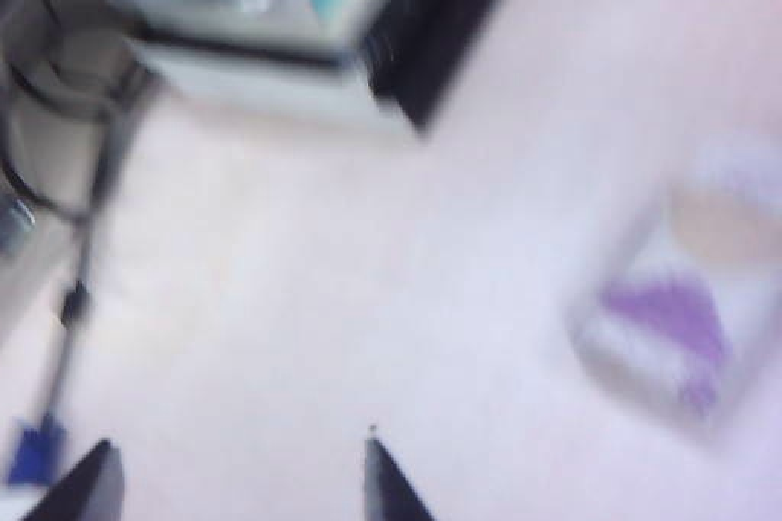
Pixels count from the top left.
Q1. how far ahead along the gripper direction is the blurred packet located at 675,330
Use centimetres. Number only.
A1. 12.0

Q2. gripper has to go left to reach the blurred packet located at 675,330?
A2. No.

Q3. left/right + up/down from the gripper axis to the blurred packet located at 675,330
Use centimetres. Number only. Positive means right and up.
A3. 13.4, -7.9

